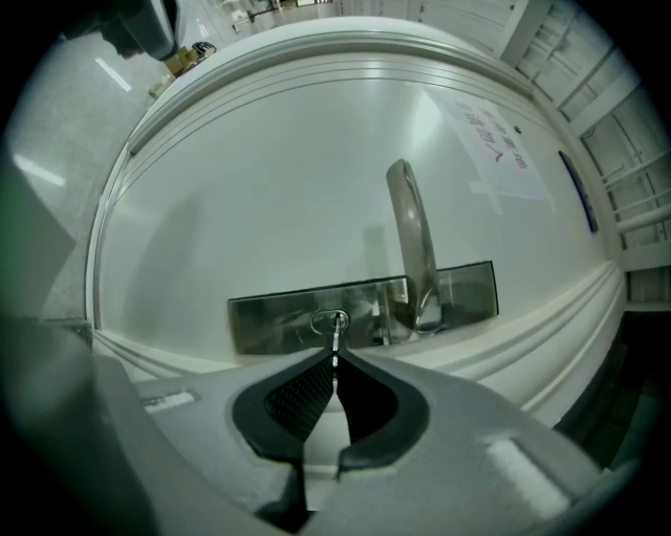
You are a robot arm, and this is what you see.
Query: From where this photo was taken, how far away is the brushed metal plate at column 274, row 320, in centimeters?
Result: 15.6
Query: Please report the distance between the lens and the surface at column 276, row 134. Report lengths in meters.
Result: 0.201
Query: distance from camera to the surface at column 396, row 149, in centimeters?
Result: 17.8
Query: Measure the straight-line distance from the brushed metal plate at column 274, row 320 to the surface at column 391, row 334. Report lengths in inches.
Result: 4.8
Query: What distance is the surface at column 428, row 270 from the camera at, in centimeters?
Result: 9.8
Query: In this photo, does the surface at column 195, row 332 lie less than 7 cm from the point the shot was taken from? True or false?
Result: false
